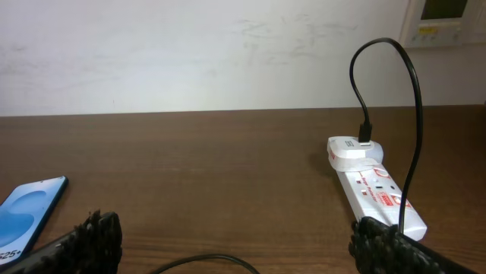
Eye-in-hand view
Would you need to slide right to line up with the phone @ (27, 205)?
No
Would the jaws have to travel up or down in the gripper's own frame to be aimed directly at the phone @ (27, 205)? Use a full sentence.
For pointing at the phone @ (27, 205), the required vertical shift in the gripper's frame is down.
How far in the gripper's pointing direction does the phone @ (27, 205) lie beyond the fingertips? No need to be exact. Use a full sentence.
The remaining forward travel before the fingers are even with the phone @ (27, 205) is 20 centimetres.
